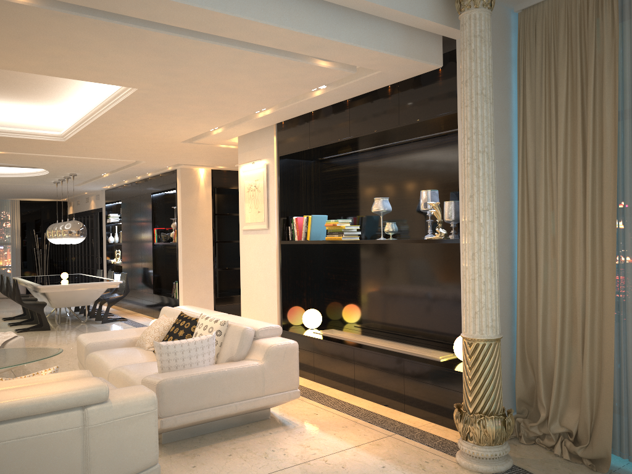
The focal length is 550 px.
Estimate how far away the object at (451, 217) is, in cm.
445.7
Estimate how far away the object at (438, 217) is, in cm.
427.8
